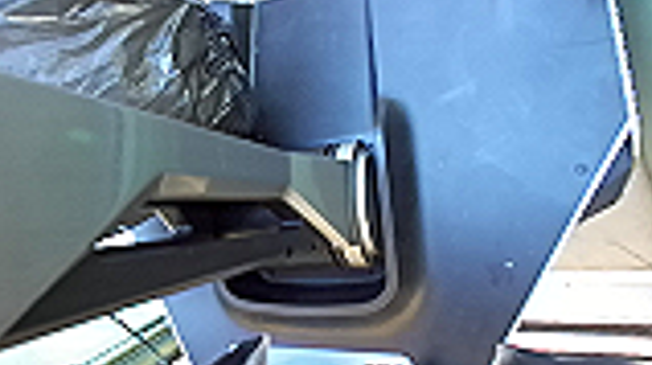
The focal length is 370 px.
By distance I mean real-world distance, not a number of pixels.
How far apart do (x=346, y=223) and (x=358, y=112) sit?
169 millimetres

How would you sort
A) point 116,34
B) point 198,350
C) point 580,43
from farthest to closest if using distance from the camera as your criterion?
point 198,350 > point 580,43 > point 116,34

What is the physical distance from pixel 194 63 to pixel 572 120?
348 millimetres

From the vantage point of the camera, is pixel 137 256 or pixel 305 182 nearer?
pixel 137 256

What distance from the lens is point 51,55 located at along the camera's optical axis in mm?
255

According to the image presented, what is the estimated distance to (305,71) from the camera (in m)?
0.490

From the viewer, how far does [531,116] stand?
361 millimetres

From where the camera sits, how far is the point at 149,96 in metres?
0.284

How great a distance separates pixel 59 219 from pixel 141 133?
0.046 metres

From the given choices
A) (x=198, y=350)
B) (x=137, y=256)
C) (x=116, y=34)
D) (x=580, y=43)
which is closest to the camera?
(x=137, y=256)

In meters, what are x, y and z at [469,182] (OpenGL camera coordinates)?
(0.143, 0.000, -0.369)

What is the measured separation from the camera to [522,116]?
14.31 inches

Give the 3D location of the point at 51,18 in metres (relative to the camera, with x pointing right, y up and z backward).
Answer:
(-0.186, 0.111, -0.252)

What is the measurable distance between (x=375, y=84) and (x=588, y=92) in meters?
0.210

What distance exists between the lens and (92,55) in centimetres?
26.5

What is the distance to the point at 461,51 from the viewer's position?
39.0 centimetres

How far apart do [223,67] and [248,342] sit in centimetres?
28.3

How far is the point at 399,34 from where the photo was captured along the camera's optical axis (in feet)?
1.359

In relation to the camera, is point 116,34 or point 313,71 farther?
point 313,71

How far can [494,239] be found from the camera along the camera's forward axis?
0.355 metres

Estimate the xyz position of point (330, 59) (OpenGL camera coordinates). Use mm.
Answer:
(5, 160, -480)
